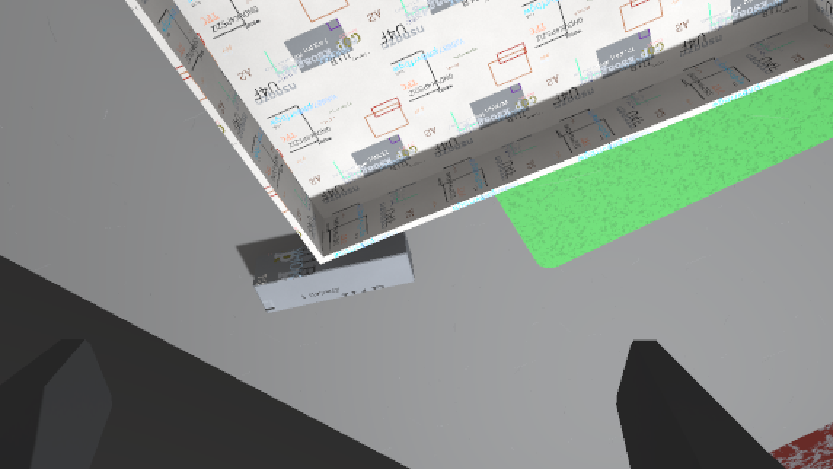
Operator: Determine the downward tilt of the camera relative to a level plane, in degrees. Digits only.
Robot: 50
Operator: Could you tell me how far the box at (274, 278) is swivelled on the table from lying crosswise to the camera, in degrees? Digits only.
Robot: 11
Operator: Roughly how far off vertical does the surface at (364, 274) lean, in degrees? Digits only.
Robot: 90
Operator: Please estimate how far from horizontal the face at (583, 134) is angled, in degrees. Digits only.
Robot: 90
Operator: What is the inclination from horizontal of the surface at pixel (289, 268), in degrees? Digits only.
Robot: 90
